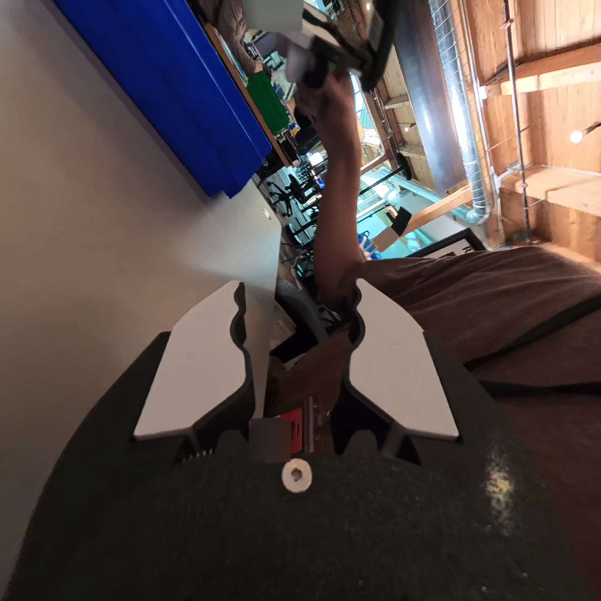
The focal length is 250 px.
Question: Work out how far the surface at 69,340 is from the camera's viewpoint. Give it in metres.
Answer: 0.142 m

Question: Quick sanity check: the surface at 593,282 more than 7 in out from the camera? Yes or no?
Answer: yes

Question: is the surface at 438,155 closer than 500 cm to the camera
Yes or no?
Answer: yes

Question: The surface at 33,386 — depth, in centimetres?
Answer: 12.0 cm

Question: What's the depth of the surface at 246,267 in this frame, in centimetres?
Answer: 39.4 cm

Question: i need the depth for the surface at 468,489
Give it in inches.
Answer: 2.0 in

